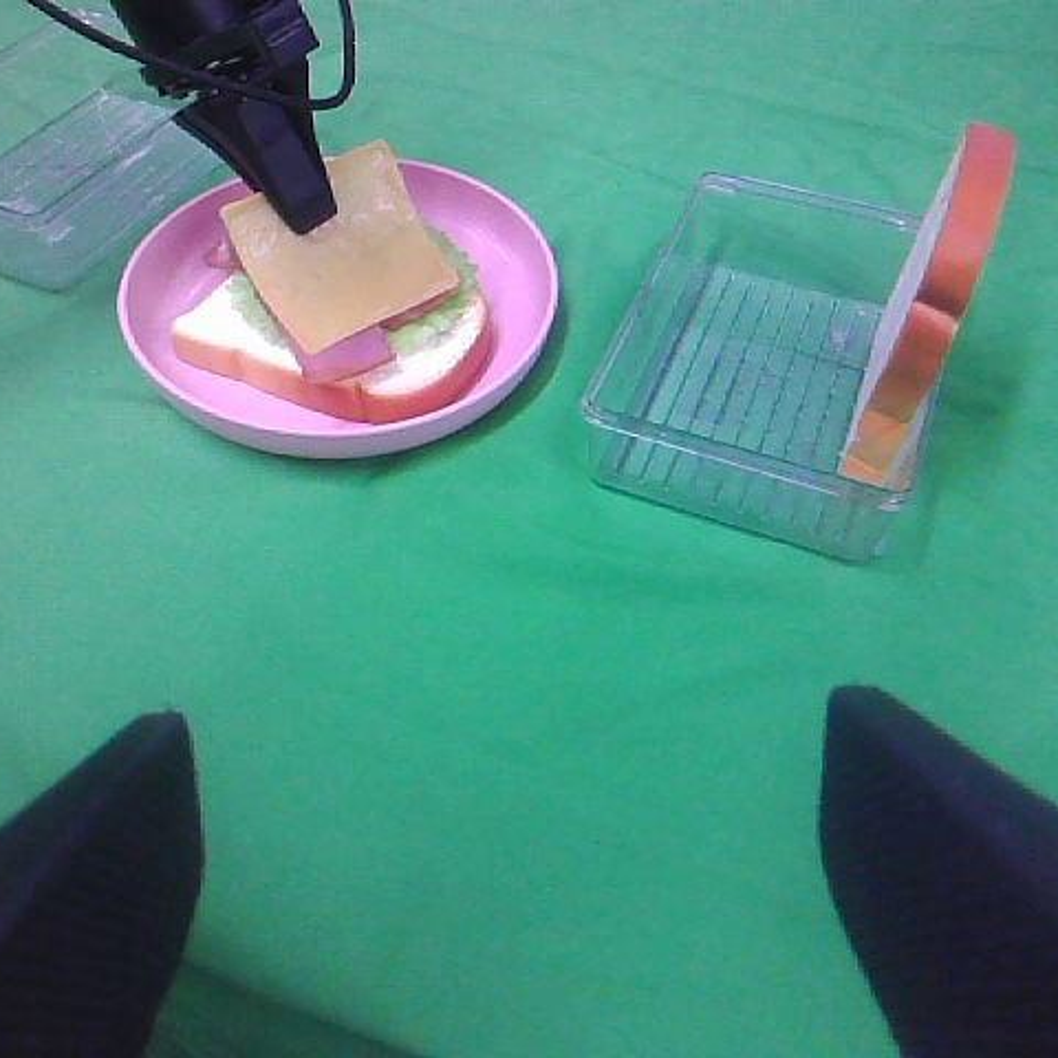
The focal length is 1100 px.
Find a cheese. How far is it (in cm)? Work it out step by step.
Pixel: (369, 265)
Edges: (266, 303), (421, 223)
Apparent size = sqrt((421 - 266)^2 + (303 - 223)^2) = 174 px
Physical size ≈ 8.6 cm
Distance = focal length * physical size / apparent size = 1100 * 8.6 / 174 = 54.4 cm
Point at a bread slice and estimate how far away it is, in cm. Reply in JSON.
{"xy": [225, 336], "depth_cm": 50.3}
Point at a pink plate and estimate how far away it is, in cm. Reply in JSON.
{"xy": [168, 276], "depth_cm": 54.0}
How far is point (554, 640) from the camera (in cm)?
42.3
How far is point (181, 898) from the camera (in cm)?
11.3
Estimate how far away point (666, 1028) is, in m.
0.33
